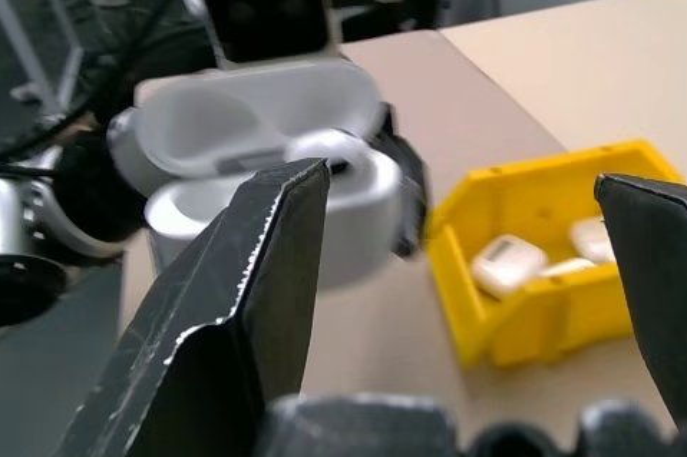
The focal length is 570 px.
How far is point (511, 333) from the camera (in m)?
0.321
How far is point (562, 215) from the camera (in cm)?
41.6
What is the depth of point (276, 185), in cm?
7.8
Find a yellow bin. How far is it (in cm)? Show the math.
Pixel: (529, 201)
Opposite edges: (544, 159), (579, 345)
Size in pixels = sqrt((579 - 544)**2 + (345 - 159)**2) = 189 px
Real size ~ 12.3 cm
Depth = focal length * real size / size in pixels = 570 * 12.3 / 189 = 37.1 cm
